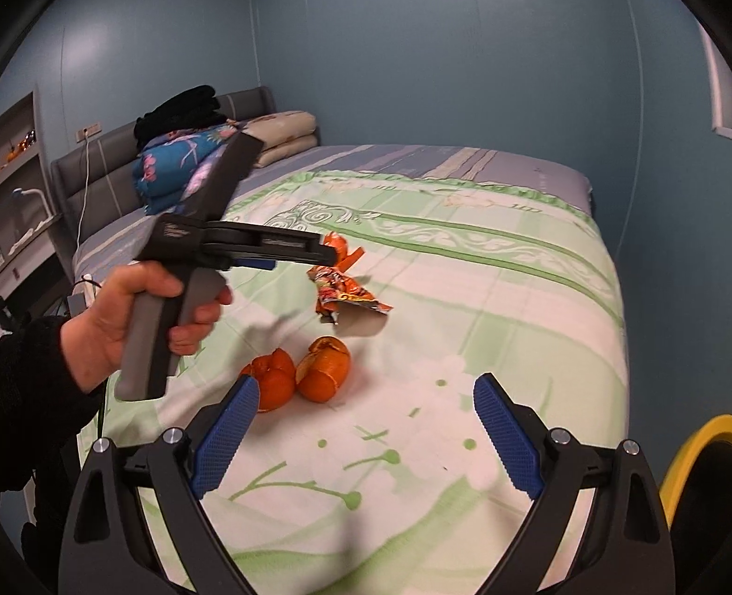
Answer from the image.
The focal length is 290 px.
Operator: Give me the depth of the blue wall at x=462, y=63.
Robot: 1.076 m
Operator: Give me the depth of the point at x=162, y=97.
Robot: 1.275 m
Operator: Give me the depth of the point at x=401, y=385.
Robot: 0.244 m
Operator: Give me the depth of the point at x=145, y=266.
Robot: 0.153 m
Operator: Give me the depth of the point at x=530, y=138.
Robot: 1.131 m
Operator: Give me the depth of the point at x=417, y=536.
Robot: 0.134 m
